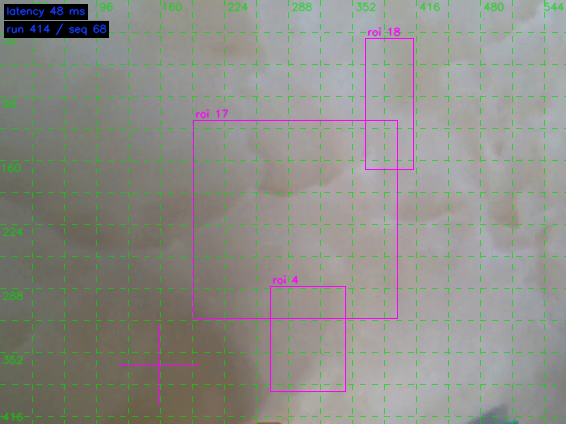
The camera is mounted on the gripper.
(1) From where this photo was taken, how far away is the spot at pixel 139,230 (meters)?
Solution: 0.085 m
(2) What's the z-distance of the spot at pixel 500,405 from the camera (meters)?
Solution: 0.152 m
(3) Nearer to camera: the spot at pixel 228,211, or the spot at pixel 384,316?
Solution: The spot at pixel 228,211
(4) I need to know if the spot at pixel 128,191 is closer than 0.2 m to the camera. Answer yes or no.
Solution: Yes
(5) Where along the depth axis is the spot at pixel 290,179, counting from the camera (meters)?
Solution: 0.102 m
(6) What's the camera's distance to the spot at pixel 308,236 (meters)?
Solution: 0.106 m
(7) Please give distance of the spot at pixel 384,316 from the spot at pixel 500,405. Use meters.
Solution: 0.060 m
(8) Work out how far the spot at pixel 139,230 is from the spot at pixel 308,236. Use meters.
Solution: 0.034 m
